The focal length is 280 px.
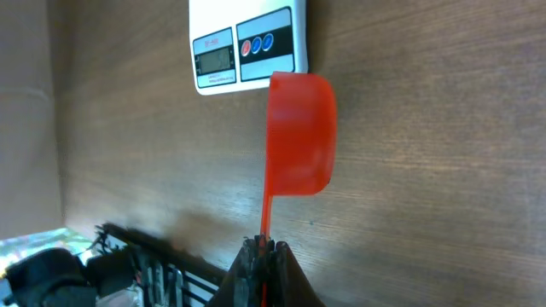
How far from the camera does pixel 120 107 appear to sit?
0.516 metres

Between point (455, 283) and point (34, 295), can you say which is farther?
point (34, 295)

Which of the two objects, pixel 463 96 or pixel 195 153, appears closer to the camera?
pixel 463 96

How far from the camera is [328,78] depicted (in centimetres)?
23.7

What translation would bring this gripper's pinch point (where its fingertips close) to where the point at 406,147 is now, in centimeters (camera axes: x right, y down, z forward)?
(9.8, -3.9, 10.5)

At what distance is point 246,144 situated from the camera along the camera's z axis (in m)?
0.305

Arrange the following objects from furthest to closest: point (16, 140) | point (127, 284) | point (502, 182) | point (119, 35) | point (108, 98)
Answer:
point (16, 140)
point (108, 98)
point (119, 35)
point (127, 284)
point (502, 182)

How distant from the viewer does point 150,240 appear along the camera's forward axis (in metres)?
0.469

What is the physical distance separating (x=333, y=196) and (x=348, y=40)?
0.130m

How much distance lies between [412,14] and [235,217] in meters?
0.259

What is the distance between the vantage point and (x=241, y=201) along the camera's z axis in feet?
1.037

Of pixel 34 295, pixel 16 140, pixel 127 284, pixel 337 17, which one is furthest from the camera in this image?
pixel 16 140

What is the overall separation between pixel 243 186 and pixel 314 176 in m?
0.212

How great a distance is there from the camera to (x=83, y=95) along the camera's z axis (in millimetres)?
648

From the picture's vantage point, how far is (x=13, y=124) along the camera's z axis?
29.53 inches

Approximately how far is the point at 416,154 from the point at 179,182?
12.29 inches

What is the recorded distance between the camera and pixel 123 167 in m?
0.523

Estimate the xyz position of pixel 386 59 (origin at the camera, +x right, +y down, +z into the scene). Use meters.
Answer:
(0.086, -0.070, 0.205)

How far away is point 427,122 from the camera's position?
0.621 ft

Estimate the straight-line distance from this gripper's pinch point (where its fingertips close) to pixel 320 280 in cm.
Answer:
18.5

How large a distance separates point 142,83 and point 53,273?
296 millimetres

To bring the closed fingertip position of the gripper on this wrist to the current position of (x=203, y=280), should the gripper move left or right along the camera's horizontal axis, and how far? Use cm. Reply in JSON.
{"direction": "left", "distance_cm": 8.4}

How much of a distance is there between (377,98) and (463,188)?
85mm

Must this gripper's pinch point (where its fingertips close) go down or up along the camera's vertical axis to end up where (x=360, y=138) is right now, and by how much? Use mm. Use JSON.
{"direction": "up", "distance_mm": 46}

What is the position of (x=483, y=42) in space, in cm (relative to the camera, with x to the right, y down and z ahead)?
(13.0, -6.8, 16.7)

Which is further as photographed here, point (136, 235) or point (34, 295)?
point (136, 235)

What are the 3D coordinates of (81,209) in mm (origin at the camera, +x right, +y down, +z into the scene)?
(-489, 146, 710)
